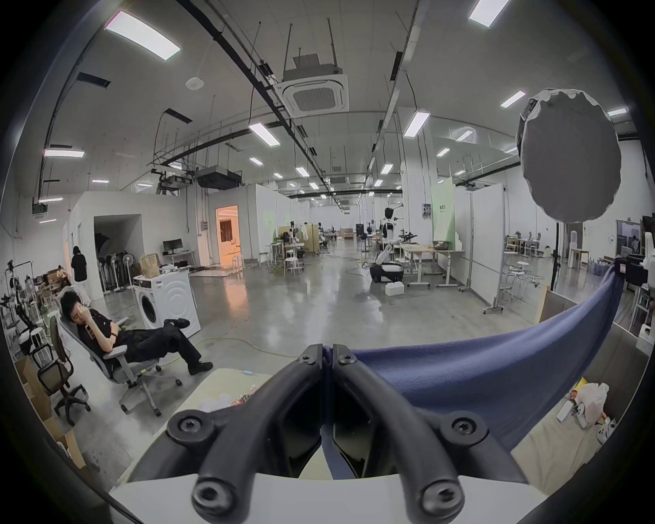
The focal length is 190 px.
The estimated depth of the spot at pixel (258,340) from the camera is 2.03 m.
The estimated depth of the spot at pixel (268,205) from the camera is 6.92 m.
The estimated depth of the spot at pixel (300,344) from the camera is 1.96 m.
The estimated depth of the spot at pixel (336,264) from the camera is 5.98 m.
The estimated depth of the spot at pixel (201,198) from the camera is 6.08 m.
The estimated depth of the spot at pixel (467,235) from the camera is 2.91 m.
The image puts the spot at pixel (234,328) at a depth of 2.29 m.
